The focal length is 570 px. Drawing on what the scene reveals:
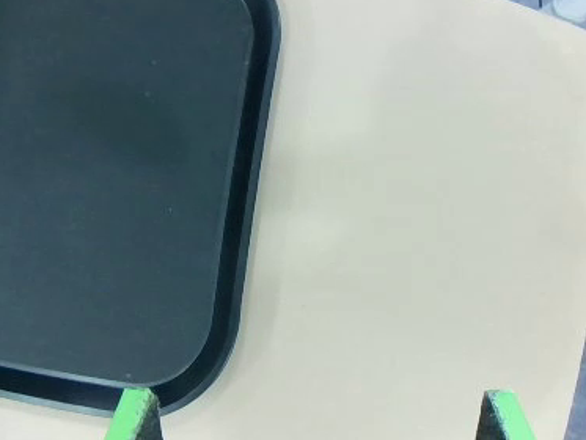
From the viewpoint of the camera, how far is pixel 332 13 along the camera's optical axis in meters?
0.325

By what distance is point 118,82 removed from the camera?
304 millimetres

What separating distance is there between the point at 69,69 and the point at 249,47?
0.104m

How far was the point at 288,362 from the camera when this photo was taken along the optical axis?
0.318m

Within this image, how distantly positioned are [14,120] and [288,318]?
0.194 meters

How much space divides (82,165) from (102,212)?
29 mm

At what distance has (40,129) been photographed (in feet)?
0.978

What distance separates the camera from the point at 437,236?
330 millimetres

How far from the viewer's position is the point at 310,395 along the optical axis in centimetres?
31.8

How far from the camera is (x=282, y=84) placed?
0.321 m

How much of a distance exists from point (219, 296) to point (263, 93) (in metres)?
0.112

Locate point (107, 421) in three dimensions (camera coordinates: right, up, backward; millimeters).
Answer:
(-109, -115, -304)

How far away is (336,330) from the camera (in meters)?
0.321

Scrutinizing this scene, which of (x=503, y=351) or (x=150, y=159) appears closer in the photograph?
(x=150, y=159)

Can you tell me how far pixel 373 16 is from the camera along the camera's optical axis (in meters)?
0.328

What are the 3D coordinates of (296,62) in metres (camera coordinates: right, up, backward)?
(0.001, 0.091, -0.322)

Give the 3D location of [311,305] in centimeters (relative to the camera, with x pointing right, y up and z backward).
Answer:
(1.0, -4.8, -32.0)

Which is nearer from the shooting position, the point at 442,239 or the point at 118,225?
the point at 118,225

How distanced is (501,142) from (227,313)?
0.196m

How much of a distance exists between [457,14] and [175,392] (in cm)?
28.3
